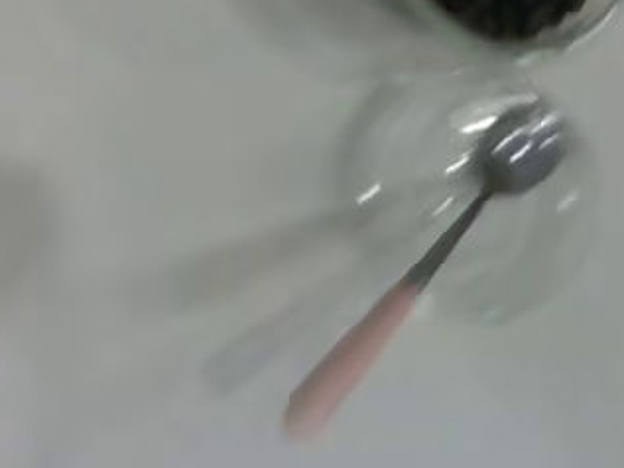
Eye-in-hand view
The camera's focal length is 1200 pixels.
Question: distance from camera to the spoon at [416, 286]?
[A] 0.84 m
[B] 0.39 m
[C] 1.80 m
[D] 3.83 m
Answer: [B] 0.39 m

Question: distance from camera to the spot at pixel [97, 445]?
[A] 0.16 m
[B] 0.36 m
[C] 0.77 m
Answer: [B] 0.36 m

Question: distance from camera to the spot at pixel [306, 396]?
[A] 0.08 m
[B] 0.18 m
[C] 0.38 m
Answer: [C] 0.38 m

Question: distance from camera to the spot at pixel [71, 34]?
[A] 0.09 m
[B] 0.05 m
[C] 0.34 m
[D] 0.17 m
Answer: [C] 0.34 m

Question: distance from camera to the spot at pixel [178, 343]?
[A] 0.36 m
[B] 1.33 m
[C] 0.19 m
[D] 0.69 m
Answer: [A] 0.36 m

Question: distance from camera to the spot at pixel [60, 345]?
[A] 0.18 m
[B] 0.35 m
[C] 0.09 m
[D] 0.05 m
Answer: [B] 0.35 m

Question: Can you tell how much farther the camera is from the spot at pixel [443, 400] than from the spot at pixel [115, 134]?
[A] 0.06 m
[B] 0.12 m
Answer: [A] 0.06 m

